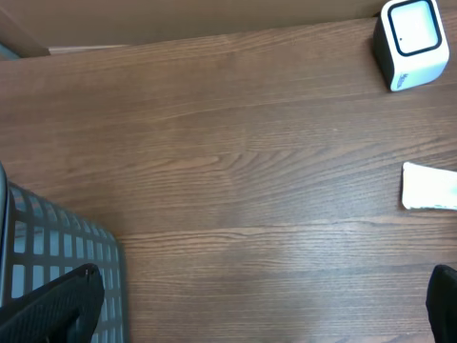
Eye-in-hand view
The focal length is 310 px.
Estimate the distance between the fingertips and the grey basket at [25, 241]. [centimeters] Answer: It measures 27.2 cm.
